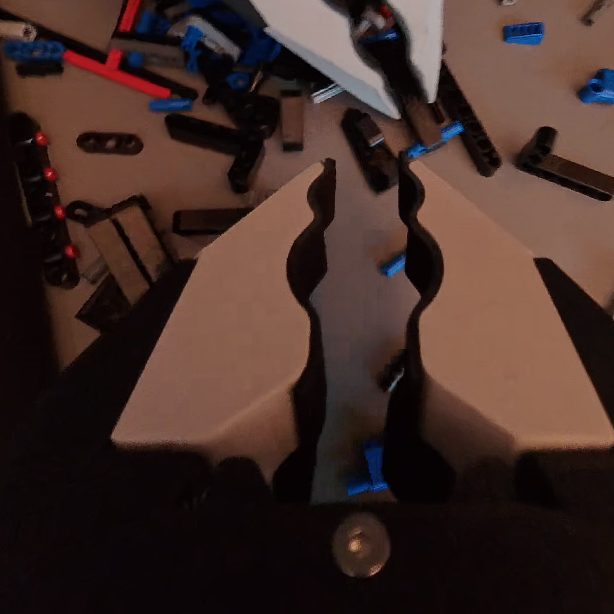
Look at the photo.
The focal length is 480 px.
The z-distance from the camera to the spot at pixel 244,93 is 18.3 centimetres.
In camera coordinates, the spot at pixel 241,273 has a depth of 9.2 centimetres.
The depth of the spot at pixel 11,364 is 16.7 centimetres.
The estimated depth of the spot at pixel 144,165 from the camera is 19.0 centimetres.
Relative to the camera, the spot at pixel 173,301 sits at a depth of 8.8 centimetres.
In the real scene, the spot at pixel 144,165 and the spot at pixel 241,273 are separated by 12.1 centimetres, point to point.
Along the camera's viewing axis, the spot at pixel 74,47 is 19.4 centimetres out.
The distance separating the spot at pixel 244,93 and the spot at pixel 11,364 is roughly 12.0 centimetres.
